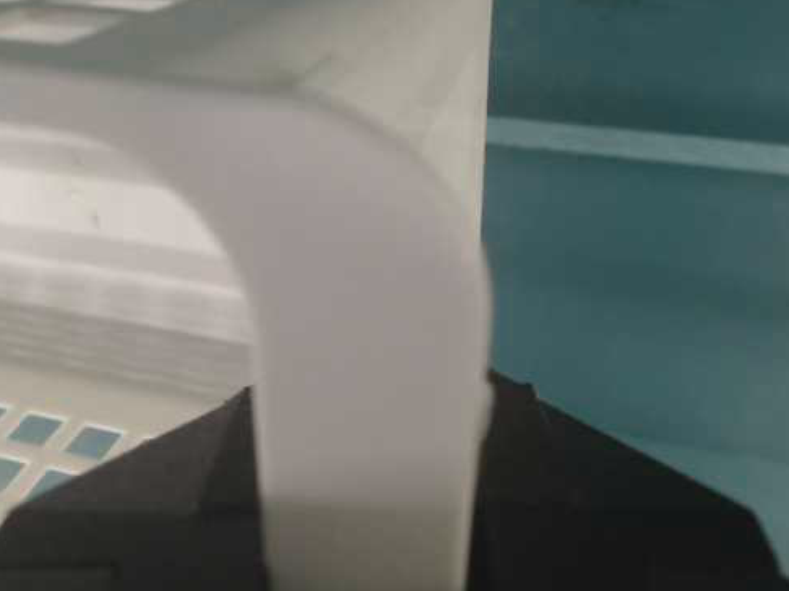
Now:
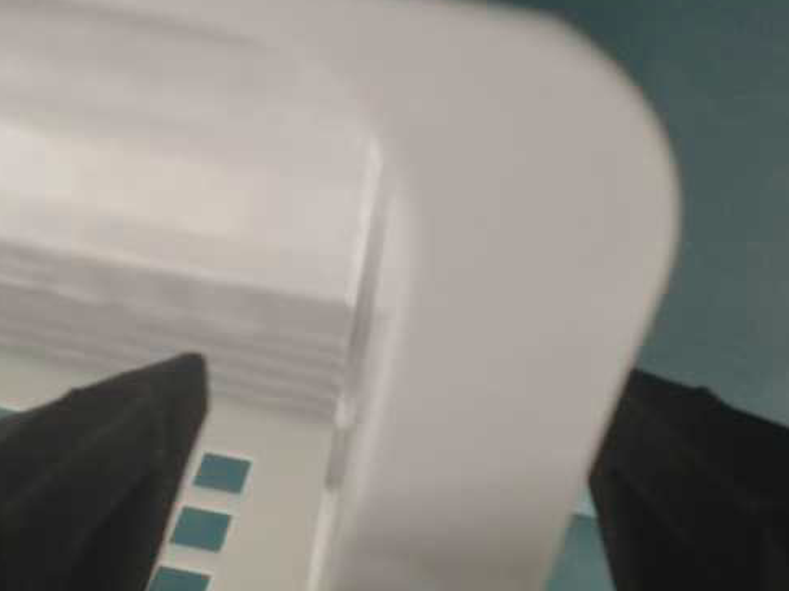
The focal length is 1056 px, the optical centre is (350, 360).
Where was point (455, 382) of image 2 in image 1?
out of view
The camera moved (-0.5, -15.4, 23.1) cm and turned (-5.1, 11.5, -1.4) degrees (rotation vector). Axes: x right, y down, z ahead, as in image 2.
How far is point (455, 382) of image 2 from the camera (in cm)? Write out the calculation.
In image 1: out of view, so can't triangulate
Estimated depth ≈ 8.4 cm
